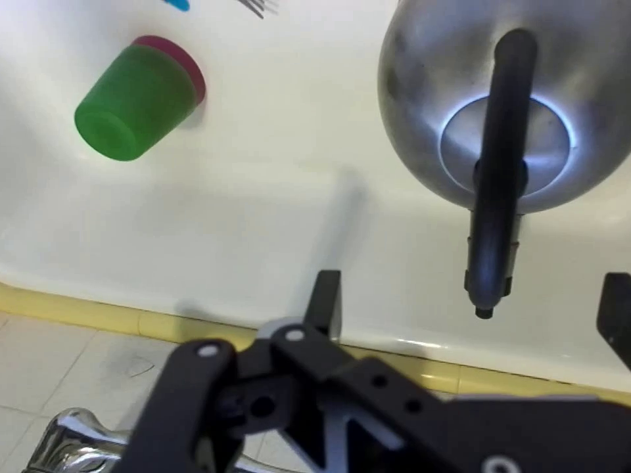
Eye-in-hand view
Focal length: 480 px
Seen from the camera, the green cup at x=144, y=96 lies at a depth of 40.3 cm.
